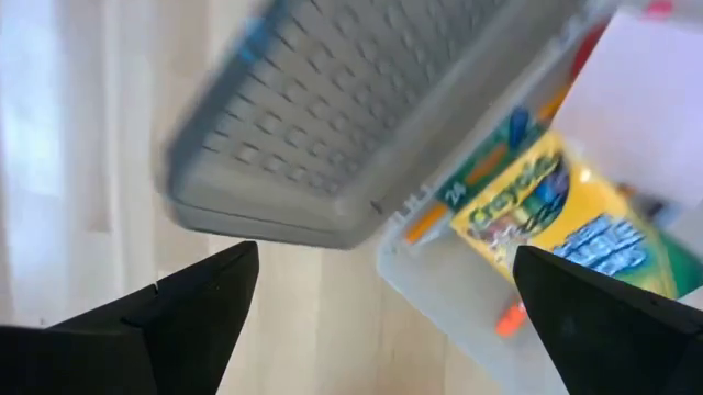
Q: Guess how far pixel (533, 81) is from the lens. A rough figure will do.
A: 211 mm
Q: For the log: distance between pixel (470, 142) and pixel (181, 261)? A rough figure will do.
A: 238 mm
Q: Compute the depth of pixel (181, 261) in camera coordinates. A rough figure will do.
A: 286 mm
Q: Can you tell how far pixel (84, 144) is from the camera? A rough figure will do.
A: 295 mm
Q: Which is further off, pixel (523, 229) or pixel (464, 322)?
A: pixel (464, 322)
